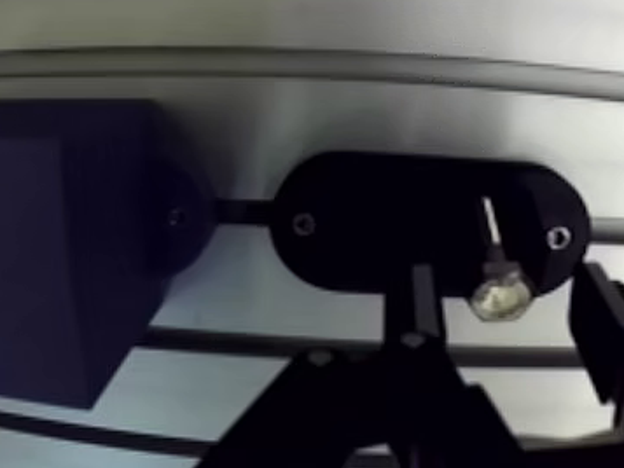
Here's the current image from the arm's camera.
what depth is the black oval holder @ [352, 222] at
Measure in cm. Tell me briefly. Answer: Roughly 21.1 cm from the viewpoint.
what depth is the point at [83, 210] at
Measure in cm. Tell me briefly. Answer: Roughly 16.5 cm from the viewpoint.
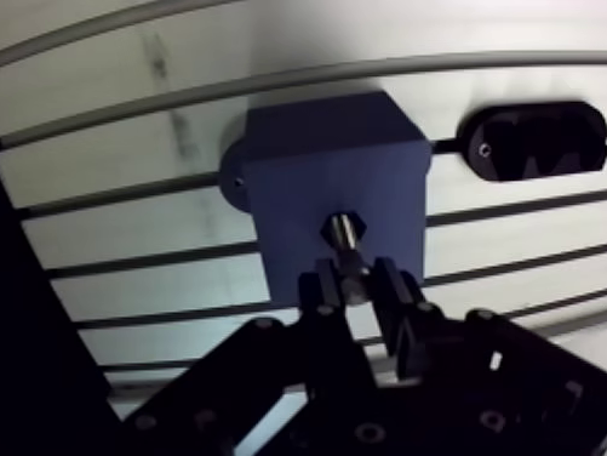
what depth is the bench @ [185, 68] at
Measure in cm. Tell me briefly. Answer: Roughly 22.5 cm from the viewpoint.
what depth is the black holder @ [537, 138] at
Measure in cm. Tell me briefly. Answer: Roughly 23.5 cm from the viewpoint.
